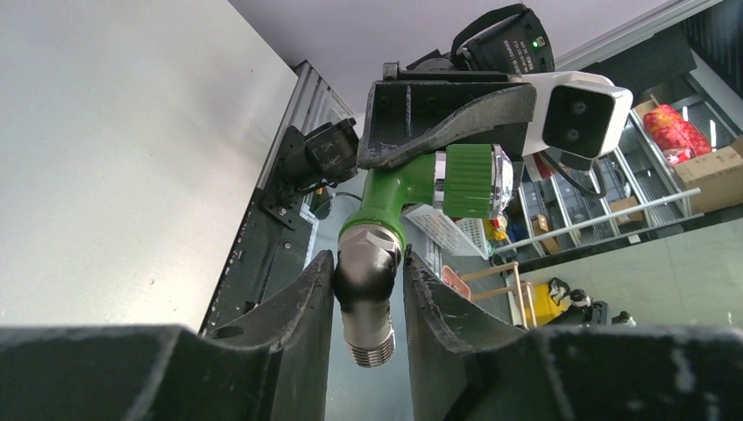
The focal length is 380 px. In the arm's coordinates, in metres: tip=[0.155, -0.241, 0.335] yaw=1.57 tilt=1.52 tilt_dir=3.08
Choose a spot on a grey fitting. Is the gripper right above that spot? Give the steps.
Grey fitting: at (370, 249)
Where the gripper would land: (61, 370)
Gap right in the picture: about -0.017 m (measured in the arm's xy plane; from this camera angle, the point appears right of the landing spot)
Gap up in the picture: about -0.008 m (measured in the arm's xy plane; from this camera angle, the point appears above the landing spot)
Picture right, in the arm's axes = (cos(yaw), sin(yaw)) = (cos(1.57), sin(1.57)) = (0.001, 1.000)
Picture up, in the arm's axes = (-sin(yaw), cos(yaw)) = (-1.000, 0.001)
Move = gap right * picture right + gap up * picture up = -0.017 * (0.001, 1.000) + (-0.008) * (-1.000, 0.001) = (0.008, -0.017) m
Target = tip + move = (0.155, -0.241) + (0.008, -0.017) = (0.163, -0.258) m
Length of the move = sqrt(0.008^2 + (-0.017)^2) = 0.019 m
Lined up (within 0.02 m)? 0.019 < 0.02, so yes
